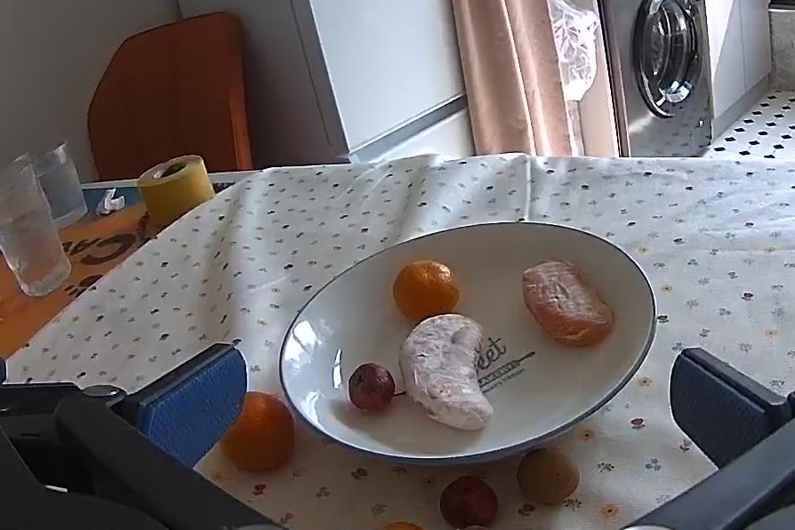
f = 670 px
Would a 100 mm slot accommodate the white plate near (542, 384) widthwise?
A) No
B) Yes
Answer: A
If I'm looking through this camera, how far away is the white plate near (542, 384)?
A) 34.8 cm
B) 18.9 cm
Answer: A
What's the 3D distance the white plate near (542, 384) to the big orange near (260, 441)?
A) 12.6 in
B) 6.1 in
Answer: B
